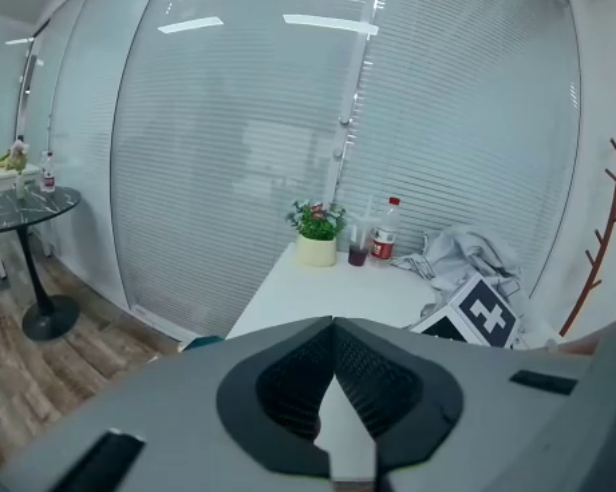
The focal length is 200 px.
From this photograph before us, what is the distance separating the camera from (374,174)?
0.602 m

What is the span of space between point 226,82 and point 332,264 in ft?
2.363

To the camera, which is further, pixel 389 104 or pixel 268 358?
pixel 389 104

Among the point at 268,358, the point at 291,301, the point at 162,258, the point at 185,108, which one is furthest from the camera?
the point at 162,258

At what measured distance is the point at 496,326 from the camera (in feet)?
0.377

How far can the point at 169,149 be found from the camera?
2.244 feet

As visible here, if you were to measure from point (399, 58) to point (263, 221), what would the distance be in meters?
0.739

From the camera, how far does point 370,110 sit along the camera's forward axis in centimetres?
52.7

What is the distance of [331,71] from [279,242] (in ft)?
2.007

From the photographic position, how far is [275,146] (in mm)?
616

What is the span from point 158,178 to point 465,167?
3.918 feet

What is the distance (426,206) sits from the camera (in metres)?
0.609

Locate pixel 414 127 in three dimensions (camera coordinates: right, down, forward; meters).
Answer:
(0.338, -0.379, 0.521)

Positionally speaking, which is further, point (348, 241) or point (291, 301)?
point (348, 241)

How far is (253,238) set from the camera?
2.463ft

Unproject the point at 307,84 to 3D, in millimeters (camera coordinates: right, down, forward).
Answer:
(-18, -509, 522)

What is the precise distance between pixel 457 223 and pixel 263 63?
0.896m

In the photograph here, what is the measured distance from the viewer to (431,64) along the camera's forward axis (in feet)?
1.394

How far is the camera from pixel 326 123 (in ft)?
1.837

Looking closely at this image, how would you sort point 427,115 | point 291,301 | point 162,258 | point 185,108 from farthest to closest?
point 162,258, point 185,108, point 427,115, point 291,301

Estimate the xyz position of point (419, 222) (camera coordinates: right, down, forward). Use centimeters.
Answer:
(38.8, -7.4, 63.2)

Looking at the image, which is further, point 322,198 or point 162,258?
point 162,258

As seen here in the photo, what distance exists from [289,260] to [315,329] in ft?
1.604
